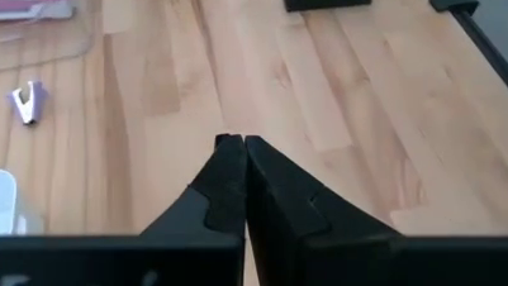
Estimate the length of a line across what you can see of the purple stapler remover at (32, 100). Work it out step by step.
Actual size ≈ 3.9 cm
Opposite edges: (17, 110), (45, 93)
Size in pixels = √((45 - 17)² + (110 - 93)²) = 33 px
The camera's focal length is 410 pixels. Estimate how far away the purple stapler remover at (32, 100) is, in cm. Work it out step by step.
Distance = focal length · actual size / size in pixels = 410 · 3.9 / 33 = 48.5 cm
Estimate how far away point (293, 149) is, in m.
0.452
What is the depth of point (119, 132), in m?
0.483
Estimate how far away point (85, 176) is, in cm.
45.3
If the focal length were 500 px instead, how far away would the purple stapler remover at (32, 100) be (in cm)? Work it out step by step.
Distance = focal length · actual size / size in pixels = 500 · 3.9 / 33 = 59.1 cm
